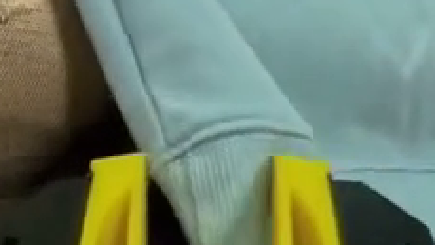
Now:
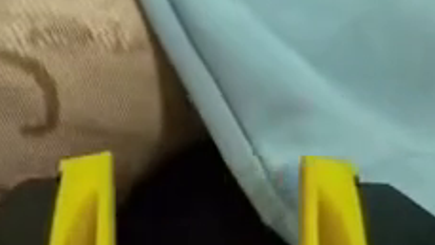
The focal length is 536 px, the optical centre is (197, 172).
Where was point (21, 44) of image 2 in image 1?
out of view
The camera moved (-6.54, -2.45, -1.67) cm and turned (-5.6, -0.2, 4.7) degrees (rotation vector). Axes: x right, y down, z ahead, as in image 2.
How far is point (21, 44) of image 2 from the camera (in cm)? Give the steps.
Match in image 1: out of view, so can't triangulate
Depth: about 20.3 cm
